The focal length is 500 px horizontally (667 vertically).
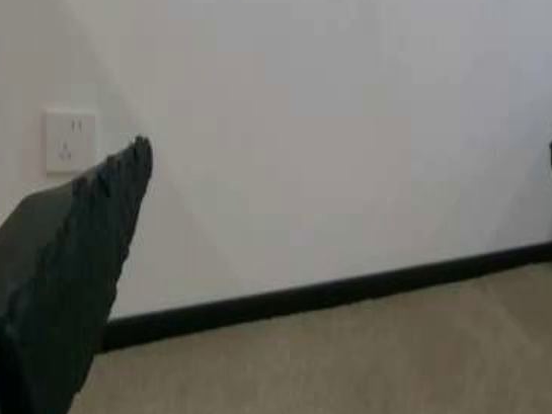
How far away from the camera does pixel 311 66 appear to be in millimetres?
1036

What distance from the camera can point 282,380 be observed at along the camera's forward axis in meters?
0.975

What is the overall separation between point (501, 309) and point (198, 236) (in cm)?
74.8

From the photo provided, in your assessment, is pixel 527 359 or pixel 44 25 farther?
pixel 527 359

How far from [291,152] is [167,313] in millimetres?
359

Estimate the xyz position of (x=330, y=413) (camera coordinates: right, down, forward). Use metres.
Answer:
(0.100, 0.275, 0.899)

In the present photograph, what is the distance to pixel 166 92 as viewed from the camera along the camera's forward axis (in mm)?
956

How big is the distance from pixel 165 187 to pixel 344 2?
0.471 meters

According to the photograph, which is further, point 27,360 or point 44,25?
point 44,25

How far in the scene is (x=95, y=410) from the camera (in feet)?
2.955

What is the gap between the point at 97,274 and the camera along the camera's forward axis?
0.101 metres

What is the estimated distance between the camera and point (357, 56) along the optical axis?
106.4cm

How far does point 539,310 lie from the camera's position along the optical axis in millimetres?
1199

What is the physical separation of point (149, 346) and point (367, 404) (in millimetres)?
448

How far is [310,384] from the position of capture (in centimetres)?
96.5

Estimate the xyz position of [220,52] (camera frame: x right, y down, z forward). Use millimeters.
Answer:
(-107, -230, 970)

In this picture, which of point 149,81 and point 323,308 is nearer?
point 149,81

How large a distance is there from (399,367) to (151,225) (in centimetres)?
54.3

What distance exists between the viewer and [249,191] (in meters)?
1.055

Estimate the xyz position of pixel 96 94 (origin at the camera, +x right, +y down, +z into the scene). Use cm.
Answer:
(-32.4, -15.5, 91.9)

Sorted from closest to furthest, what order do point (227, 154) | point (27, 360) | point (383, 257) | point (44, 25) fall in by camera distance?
1. point (27, 360)
2. point (44, 25)
3. point (227, 154)
4. point (383, 257)

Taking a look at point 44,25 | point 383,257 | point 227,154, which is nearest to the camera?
point 44,25

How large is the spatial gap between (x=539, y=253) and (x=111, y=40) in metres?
1.201
